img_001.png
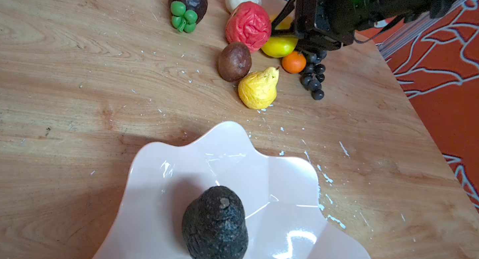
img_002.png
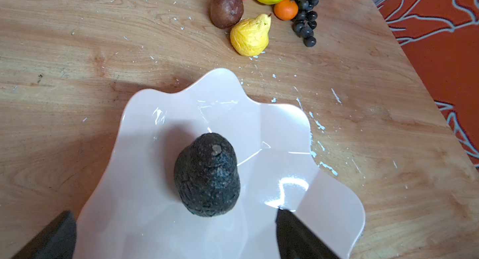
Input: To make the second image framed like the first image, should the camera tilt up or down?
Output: Up
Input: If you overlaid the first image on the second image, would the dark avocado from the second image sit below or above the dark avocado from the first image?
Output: Above
